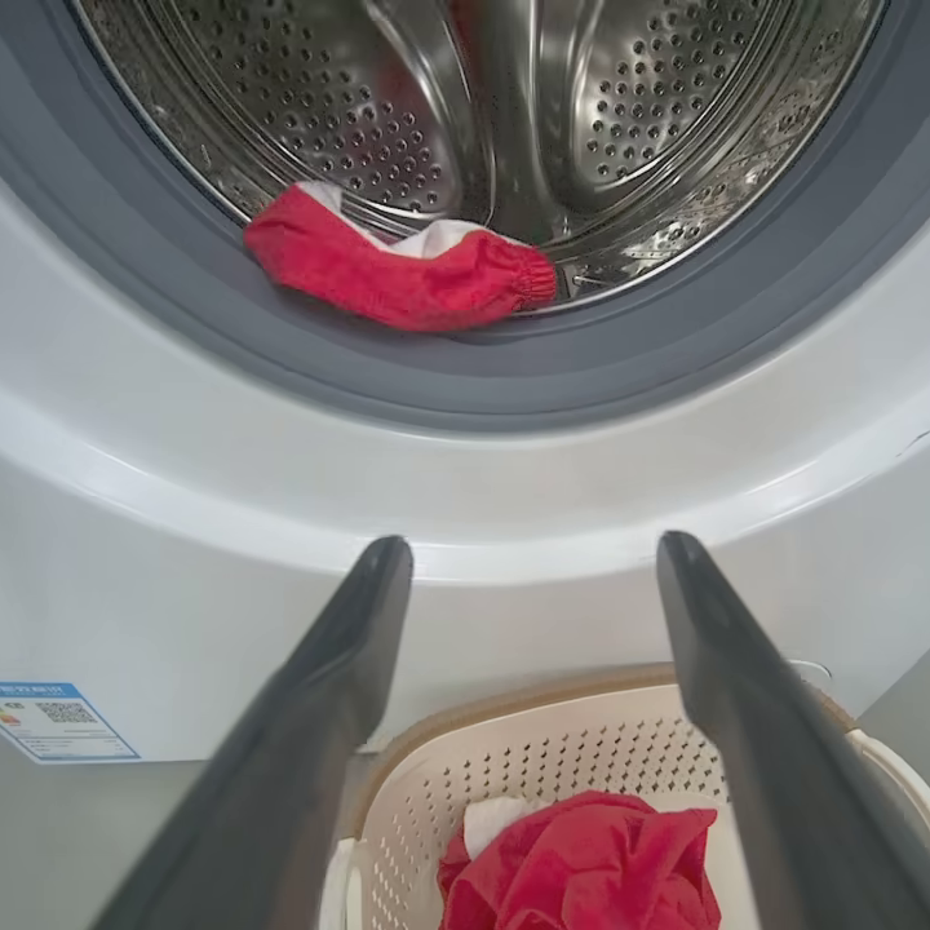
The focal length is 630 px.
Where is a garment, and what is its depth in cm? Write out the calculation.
Position in the image: (403, 273)
Endpoints: (249, 224), (541, 305)
Size in pixels = sqrt((541 - 249)**2 + (305 - 224)**2) = 303 px
Physical size ~ 12.8 cm
Distance from the camera = focal length * physical size / size in pixels = 630 * 12.8 / 303 = 26.6 cm
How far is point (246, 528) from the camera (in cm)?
28.2
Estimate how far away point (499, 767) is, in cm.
39.1
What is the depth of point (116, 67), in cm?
22.4
